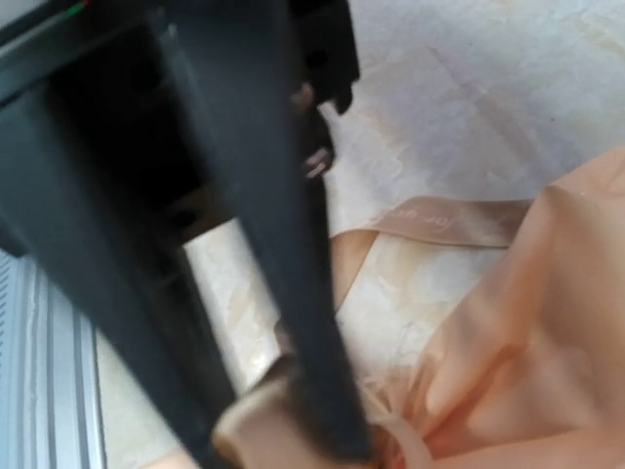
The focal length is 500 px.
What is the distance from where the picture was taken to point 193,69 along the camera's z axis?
0.075 metres

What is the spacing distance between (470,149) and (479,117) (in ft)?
0.079

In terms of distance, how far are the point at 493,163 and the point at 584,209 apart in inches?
3.77

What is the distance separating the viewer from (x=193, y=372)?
74 mm

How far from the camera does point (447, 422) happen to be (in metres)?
0.168

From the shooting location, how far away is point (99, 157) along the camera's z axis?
8.1cm

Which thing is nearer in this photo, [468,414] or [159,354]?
[159,354]

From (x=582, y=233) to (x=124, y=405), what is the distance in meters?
0.260

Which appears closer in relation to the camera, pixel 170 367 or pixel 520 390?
pixel 170 367

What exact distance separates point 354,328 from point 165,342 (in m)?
0.175

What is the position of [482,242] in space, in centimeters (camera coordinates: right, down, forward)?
(8.4, 0.4, 23.2)

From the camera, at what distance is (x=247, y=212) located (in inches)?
2.94

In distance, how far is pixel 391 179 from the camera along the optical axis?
27.9 cm

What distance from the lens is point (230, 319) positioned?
0.279 m

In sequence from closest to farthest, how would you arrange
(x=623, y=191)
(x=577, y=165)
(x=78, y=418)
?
(x=623, y=191) < (x=577, y=165) < (x=78, y=418)

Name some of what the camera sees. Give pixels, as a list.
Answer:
- printed ribbon strand (449, 220)

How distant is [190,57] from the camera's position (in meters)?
0.075

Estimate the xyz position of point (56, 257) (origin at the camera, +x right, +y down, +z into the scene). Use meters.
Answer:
(-0.039, 0.003, 0.072)
